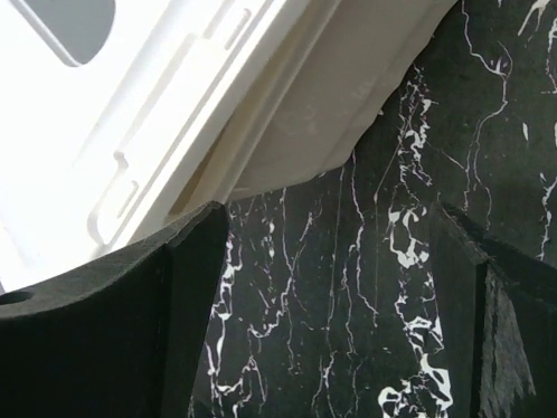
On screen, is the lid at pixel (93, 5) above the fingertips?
Yep.
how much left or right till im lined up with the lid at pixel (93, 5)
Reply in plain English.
I'd say 4.0 inches left.
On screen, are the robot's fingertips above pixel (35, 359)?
Yep.
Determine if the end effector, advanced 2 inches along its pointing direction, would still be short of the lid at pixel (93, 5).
Yep
